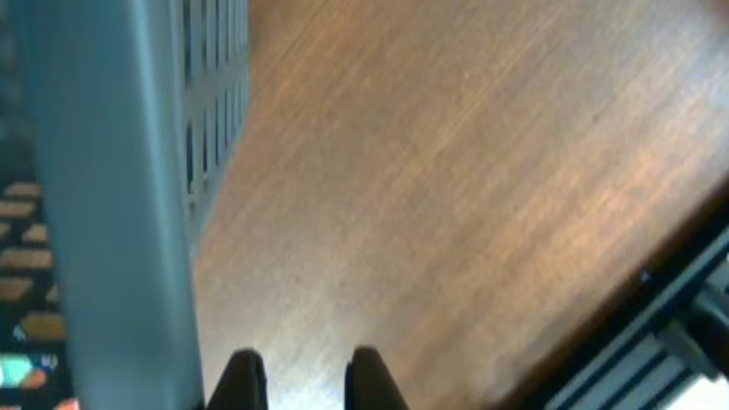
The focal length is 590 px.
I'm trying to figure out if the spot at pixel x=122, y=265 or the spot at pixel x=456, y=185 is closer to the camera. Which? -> the spot at pixel x=122, y=265
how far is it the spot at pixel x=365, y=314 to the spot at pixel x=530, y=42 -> approximately 19.2 cm
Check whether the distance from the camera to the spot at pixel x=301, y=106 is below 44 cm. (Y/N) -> Y
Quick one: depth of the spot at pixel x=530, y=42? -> approximately 32.4 cm
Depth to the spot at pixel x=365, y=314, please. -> approximately 38.1 cm
